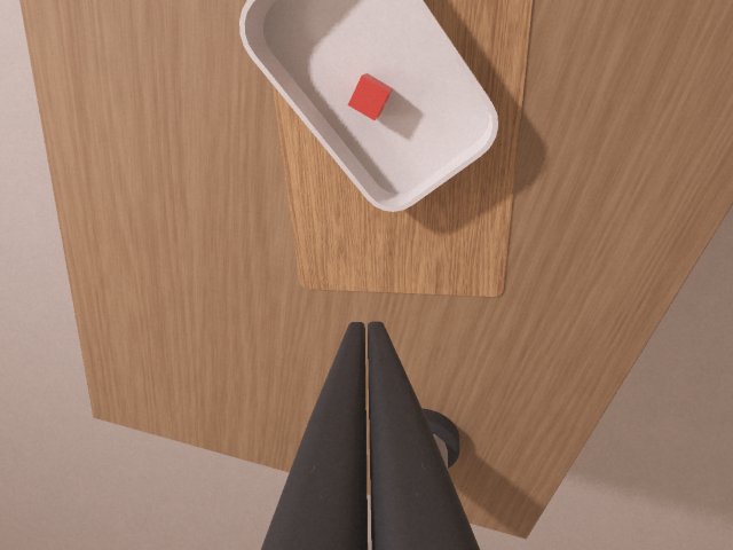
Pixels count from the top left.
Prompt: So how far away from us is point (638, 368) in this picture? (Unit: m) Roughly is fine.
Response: 1.4m

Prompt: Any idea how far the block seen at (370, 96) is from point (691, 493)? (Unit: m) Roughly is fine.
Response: 1.9m

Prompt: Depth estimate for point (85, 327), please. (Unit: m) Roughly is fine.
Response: 0.6m

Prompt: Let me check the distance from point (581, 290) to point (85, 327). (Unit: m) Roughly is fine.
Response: 0.6m

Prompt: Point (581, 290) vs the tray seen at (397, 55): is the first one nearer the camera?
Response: No

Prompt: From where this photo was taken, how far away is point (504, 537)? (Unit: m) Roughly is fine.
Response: 1.9m

